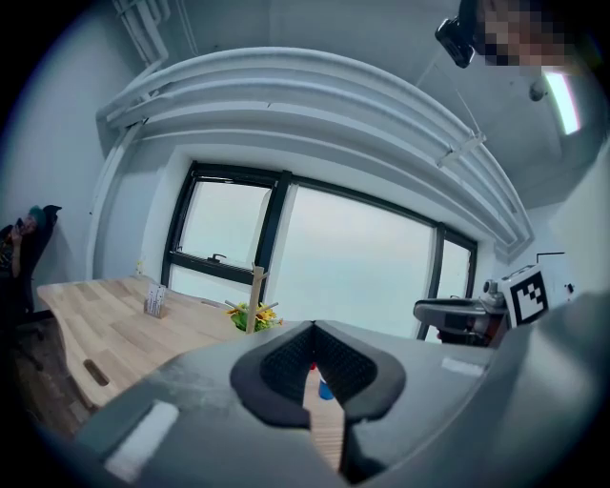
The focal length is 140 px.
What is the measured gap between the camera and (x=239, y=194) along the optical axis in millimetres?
1123

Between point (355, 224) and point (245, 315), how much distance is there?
1076mm

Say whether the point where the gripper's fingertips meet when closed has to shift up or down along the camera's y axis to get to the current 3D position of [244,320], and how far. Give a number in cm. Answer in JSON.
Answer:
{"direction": "down", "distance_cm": 21.5}

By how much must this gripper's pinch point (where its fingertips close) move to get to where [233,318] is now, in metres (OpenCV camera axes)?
(-0.292, 0.218, 0.369)

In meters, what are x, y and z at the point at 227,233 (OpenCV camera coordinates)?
(-0.678, -0.114, 1.118)

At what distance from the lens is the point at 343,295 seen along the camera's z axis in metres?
1.167

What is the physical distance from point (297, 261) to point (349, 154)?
2.957ft

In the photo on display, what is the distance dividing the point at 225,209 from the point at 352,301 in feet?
4.434

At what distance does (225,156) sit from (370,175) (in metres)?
1.149

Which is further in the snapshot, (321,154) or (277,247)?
(277,247)

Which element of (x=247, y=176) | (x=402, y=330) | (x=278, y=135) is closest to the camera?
(x=278, y=135)

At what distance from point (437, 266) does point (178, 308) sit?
84.04 inches

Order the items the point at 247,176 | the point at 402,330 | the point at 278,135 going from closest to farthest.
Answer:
the point at 278,135, the point at 247,176, the point at 402,330

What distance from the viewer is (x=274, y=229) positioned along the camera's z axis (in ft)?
3.470

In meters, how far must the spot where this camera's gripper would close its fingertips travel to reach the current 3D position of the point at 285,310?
1.137

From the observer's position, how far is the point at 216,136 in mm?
817

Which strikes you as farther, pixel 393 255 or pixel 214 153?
pixel 393 255

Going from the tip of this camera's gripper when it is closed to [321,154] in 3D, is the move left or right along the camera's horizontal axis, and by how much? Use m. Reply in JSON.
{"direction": "right", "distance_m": 0.086}

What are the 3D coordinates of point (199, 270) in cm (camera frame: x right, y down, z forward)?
(-89.6, 18.8, 102.3)

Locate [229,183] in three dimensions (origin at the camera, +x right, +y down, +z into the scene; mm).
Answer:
(-676, -553, 1090)

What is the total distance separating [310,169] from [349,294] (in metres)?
1.071

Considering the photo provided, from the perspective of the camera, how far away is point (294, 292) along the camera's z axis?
1.143 m

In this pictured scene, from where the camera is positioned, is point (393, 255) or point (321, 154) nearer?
point (321, 154)

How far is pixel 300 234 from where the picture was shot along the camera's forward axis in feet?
3.845

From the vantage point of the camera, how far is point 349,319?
1160 millimetres

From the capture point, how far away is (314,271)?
1162mm

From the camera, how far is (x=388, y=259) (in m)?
1.223
